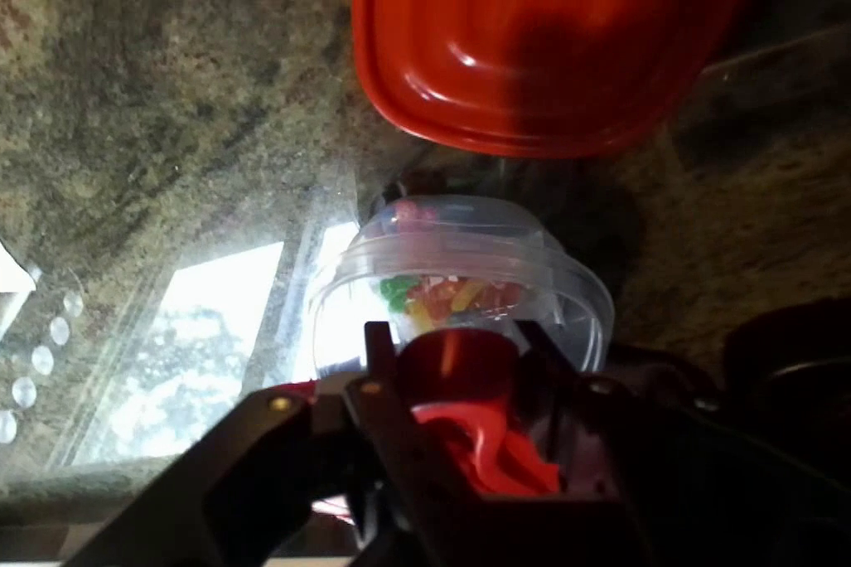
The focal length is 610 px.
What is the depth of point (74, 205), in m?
0.42
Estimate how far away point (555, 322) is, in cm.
29.7
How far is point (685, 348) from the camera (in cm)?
43.1
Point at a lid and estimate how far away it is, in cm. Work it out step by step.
Position in the image: (527, 77)
Opposite edges: (360, 79), (693, 79)
Span in pixels = 693 − 360 = 333 px
True span ≈ 15.1 cm
Distance from the camera = focal length × true span ÷ span in pixels = 610 × 15.1 ÷ 333 = 27.7 cm
